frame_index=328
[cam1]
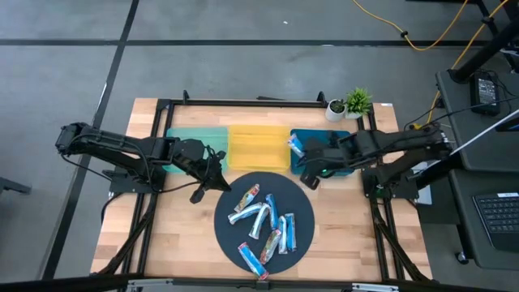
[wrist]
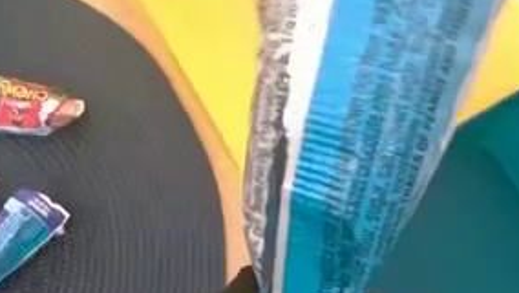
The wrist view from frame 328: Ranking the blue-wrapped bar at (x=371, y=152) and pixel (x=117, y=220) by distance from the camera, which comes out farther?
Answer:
Pixel (x=117, y=220), I'd say.
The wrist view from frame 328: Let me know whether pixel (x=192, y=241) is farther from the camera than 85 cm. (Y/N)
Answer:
N
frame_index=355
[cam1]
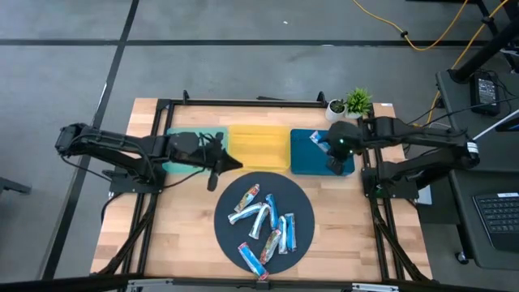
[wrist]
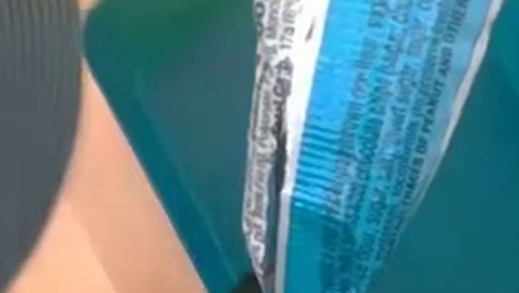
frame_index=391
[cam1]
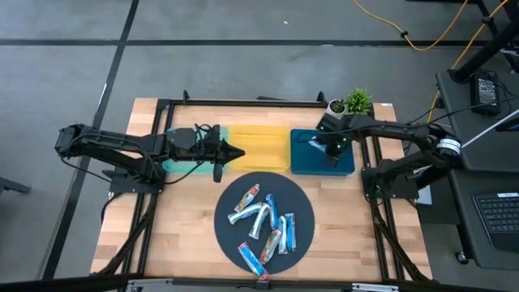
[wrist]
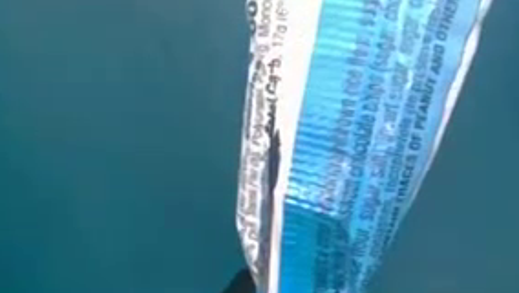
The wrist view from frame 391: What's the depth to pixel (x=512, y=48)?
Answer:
Pixel (x=512, y=48) sits about 14.8 cm away.
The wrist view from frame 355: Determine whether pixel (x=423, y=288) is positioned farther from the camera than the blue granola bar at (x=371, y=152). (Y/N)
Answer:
Y
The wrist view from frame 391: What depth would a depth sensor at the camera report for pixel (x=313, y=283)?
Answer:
7.0 cm, roughly.
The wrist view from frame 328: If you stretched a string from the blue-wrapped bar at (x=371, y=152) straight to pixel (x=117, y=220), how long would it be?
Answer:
Best guess: 31.1 cm.
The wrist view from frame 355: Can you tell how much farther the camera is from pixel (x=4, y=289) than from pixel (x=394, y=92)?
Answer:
Around 21.6 cm, I think.
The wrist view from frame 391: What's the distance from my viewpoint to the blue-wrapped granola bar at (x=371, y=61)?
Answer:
6.5 cm.
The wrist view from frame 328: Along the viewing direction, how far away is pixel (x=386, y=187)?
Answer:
7.1 cm from the camera.
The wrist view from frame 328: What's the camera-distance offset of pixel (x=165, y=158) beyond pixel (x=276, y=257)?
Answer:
About 30.1 cm further away.
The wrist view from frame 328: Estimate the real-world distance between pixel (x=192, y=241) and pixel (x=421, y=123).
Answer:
30.3 cm
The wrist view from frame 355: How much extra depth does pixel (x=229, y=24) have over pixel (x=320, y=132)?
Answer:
by 23.8 cm
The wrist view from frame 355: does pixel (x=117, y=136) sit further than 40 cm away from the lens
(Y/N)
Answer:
N
